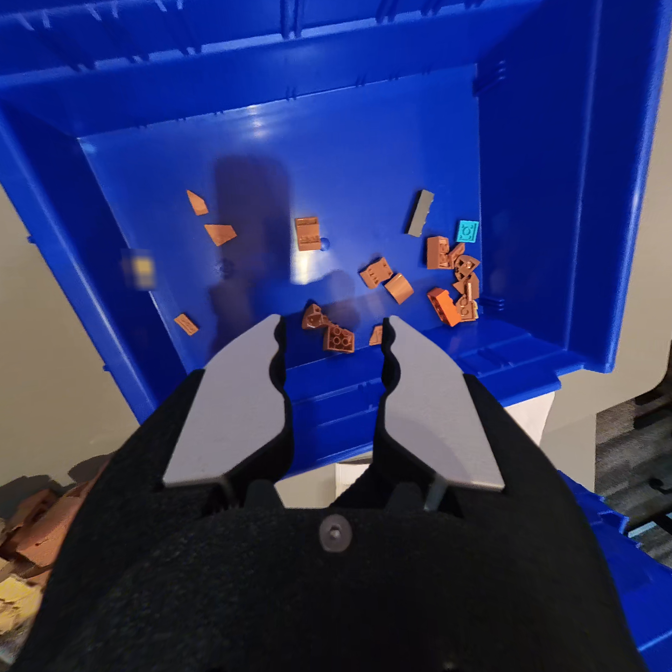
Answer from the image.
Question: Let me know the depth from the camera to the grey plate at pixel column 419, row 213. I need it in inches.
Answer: I'd estimate 8.3 inches.

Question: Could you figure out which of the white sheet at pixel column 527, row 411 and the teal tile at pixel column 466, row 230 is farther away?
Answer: The white sheet, by depth.

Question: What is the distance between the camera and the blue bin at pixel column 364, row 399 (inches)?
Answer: That's 7.4 inches.

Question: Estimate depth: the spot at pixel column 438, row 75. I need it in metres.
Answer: Approximately 0.192 metres.

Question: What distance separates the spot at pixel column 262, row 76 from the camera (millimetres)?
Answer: 155 millimetres.

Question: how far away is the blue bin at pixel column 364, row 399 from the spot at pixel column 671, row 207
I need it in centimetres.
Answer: About 34.3 centimetres, straight-line.

